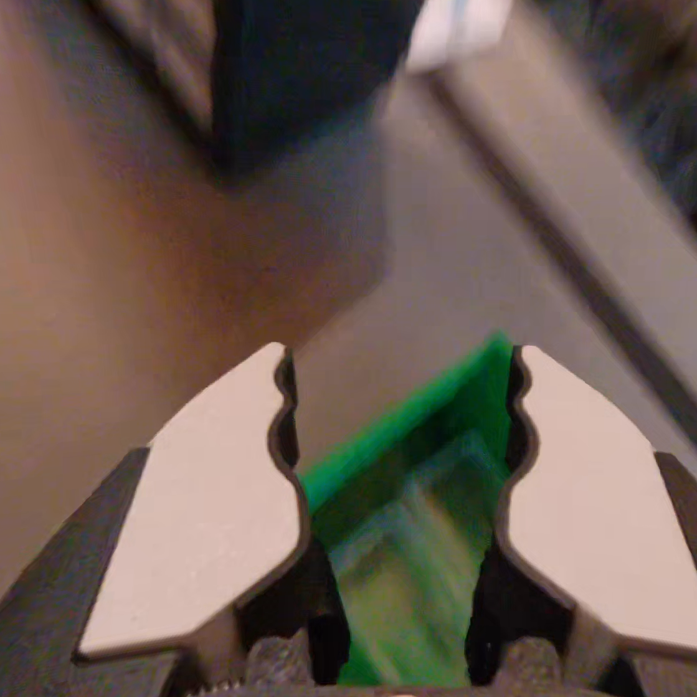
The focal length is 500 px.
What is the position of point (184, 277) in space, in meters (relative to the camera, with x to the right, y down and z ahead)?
(-0.101, -0.043, 0.339)

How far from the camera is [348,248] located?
38.1 cm

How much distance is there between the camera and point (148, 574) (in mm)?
70

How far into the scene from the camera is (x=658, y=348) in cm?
43.9

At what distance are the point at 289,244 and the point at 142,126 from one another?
4.78 inches

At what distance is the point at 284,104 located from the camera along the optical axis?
0.328 meters

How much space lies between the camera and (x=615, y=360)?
420mm

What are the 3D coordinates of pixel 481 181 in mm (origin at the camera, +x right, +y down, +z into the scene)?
(122, -146, 444)

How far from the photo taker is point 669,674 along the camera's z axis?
5.2 cm

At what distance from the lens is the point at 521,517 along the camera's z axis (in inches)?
2.90

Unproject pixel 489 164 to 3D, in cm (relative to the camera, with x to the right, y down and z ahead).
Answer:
(13.1, -16.4, 45.3)

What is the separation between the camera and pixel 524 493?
0.078 m

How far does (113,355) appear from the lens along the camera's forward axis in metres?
0.311
